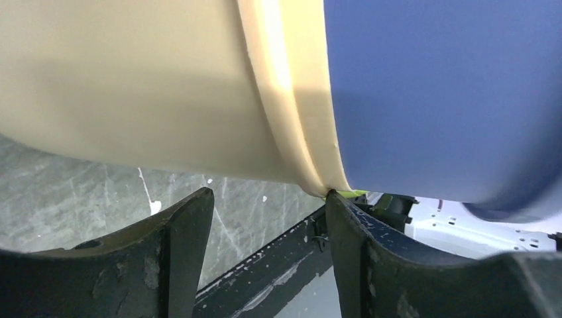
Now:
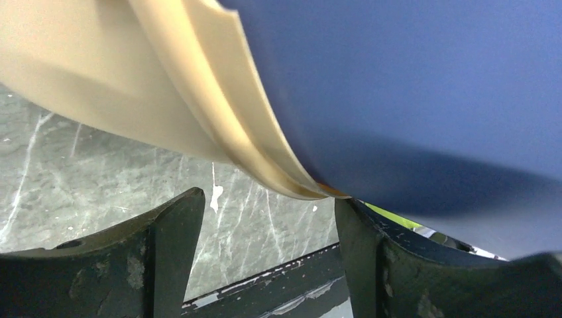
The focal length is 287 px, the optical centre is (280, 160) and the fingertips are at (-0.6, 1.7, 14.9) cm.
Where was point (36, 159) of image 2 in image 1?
out of view
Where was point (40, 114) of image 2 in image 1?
out of view
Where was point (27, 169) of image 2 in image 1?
out of view
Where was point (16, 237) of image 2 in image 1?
out of view
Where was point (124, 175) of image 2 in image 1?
[40, 217]
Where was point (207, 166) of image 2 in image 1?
[137, 184]
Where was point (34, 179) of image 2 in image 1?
out of view
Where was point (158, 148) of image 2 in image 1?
[75, 178]
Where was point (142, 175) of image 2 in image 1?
[62, 212]
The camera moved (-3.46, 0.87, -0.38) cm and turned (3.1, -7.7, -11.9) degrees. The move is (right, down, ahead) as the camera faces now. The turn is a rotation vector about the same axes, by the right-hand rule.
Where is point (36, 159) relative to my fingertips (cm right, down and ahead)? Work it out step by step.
In image 1: out of view, so can't triangulate
Depth by eye ≈ 25.2 cm
Right of the camera ≈ -21.8 cm
Down from the camera ≈ -0.1 cm
From the fingertips = (right, down, depth) − fingertips = (-21.8, -0.1, 25.2) − (-0.6, 1.7, 14.9) = (-21.2, -1.8, 10.3) cm
Between the fingers? no
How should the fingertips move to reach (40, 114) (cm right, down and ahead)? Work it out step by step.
In image 1: out of view, so can't triangulate
Depth by eye ≈ 25.1 cm
Right of the camera ≈ -21.3 cm
Down from the camera ≈ -4.1 cm
From the fingertips = (right, down, depth) − fingertips = (-21.3, -4.1, 25.1) − (-0.6, 1.7, 14.9) = (-20.7, -5.8, 10.2) cm
Between the fingers? no
